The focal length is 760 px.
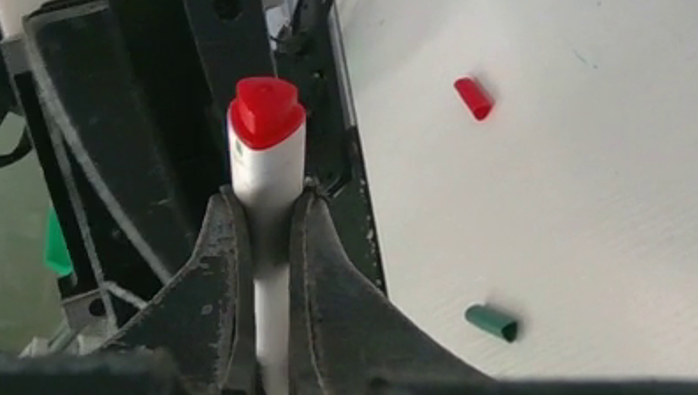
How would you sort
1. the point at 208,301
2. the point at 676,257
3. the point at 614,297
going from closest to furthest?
the point at 208,301
the point at 676,257
the point at 614,297

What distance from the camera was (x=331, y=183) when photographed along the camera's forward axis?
594mm

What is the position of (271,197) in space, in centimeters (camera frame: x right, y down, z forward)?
(-1.3, 0.0, 12.8)

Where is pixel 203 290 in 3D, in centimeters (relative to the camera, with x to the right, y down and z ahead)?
(-1.9, 1.2, 9.6)

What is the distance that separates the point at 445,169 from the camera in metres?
0.492

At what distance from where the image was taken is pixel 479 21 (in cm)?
49.1

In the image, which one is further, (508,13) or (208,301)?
(508,13)

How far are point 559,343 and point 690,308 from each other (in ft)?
0.234

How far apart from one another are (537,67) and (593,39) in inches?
1.55

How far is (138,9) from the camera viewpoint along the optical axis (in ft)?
0.625

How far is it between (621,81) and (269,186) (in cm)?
31.0

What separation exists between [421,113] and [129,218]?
0.365m

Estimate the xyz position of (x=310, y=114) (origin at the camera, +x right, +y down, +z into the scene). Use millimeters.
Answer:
(-33, -68, 618)

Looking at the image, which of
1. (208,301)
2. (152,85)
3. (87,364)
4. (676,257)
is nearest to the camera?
(87,364)

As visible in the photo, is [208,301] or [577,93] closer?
[208,301]

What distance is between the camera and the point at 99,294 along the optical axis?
222 millimetres

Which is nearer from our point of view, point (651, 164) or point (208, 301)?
point (208, 301)

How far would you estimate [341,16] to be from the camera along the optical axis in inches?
25.08

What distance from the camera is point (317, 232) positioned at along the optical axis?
0.120 meters

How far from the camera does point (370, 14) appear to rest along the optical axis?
60.1 cm

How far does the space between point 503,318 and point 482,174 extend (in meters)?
0.088

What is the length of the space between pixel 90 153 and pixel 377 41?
1.408 feet

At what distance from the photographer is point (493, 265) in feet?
1.454
